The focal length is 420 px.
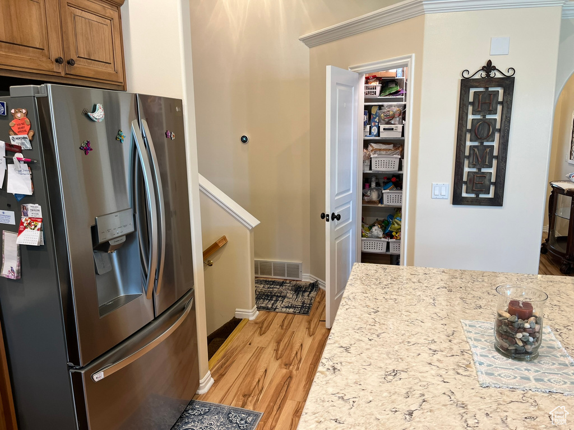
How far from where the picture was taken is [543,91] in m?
2.75

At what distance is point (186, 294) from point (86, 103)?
3.70 ft

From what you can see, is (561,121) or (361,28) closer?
(361,28)

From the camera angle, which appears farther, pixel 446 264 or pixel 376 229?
pixel 376 229

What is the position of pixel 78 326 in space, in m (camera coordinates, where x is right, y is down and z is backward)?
(-0.78, 0.42, -1.58)

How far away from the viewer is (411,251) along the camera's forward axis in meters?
3.15

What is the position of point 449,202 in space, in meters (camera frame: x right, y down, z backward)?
(1.16, -0.09, -3.01)

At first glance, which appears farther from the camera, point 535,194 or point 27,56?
point 535,194

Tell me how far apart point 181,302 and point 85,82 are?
1187 millimetres

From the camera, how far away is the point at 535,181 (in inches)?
113

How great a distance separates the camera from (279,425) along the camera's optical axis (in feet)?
7.41

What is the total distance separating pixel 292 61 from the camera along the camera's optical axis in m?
4.14

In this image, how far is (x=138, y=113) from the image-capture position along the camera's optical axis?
181 cm

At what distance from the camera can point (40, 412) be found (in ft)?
5.65

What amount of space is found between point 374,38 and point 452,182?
1.26 meters

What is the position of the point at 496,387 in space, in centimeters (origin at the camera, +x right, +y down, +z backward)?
(53, 44, -107)

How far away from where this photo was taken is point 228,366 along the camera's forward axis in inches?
112

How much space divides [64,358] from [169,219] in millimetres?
735

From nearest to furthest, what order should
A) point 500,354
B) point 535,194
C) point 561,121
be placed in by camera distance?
point 500,354, point 535,194, point 561,121

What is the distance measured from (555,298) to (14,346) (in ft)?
7.03

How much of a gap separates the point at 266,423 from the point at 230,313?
4.59 ft

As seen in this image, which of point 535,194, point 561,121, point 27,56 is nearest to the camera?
point 27,56

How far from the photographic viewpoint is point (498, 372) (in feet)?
3.71
